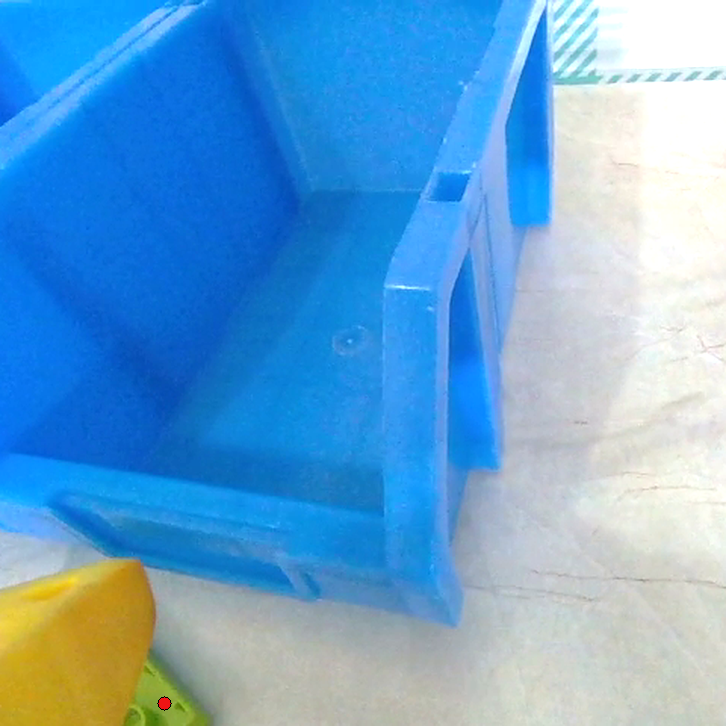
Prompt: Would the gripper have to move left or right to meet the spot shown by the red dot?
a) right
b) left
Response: b)

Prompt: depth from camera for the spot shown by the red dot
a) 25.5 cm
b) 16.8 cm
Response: b)

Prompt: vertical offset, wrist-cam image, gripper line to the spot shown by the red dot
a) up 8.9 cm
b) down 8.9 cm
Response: b)

